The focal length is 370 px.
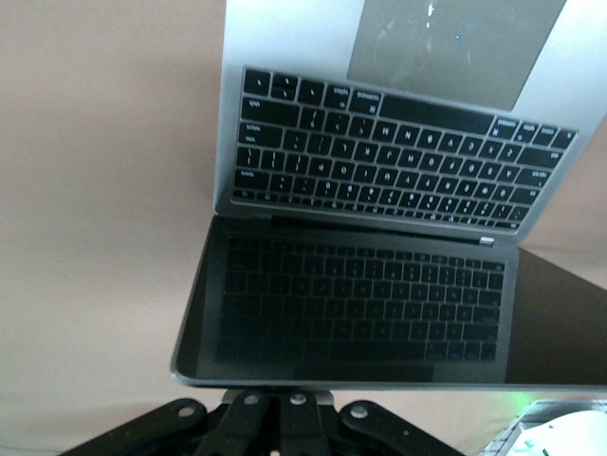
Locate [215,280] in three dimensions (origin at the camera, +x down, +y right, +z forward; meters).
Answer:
(0.028, -0.052, 0.211)

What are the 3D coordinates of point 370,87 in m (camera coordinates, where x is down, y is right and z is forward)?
(-0.103, 0.046, 0.262)

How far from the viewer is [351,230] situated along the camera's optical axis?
33.1 cm

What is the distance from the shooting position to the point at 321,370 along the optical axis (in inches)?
6.04

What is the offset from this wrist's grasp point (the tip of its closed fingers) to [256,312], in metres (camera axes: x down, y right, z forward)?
(-0.022, -0.015, 0.023)

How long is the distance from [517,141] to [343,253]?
0.566 feet

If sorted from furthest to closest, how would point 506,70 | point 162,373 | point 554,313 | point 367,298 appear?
point 162,373 → point 506,70 → point 554,313 → point 367,298

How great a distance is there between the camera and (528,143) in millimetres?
304

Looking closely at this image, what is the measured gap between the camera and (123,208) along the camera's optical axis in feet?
0.975

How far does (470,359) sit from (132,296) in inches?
11.86

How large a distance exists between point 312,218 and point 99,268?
0.646ft

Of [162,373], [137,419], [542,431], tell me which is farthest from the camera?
[542,431]

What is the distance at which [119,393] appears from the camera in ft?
1.419

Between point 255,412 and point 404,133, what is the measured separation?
0.775 ft

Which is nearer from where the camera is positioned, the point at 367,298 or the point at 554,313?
the point at 367,298

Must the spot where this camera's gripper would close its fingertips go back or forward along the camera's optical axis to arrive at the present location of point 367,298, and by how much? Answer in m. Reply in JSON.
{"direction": "forward", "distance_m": 0.055}

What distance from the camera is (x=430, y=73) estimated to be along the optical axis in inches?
10.28

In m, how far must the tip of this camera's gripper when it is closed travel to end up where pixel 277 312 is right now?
0.034

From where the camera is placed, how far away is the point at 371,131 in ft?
0.918

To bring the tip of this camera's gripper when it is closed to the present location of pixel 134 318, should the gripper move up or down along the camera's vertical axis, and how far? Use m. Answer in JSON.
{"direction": "down", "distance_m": 0.025}

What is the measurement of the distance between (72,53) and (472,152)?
29.8 cm

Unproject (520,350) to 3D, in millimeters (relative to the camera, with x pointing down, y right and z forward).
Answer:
(62, 113, 193)

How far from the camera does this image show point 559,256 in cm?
38.9

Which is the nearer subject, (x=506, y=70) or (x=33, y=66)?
(x=33, y=66)

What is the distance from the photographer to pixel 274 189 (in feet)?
0.981

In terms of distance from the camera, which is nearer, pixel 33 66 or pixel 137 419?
pixel 137 419

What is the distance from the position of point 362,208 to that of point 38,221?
0.877ft
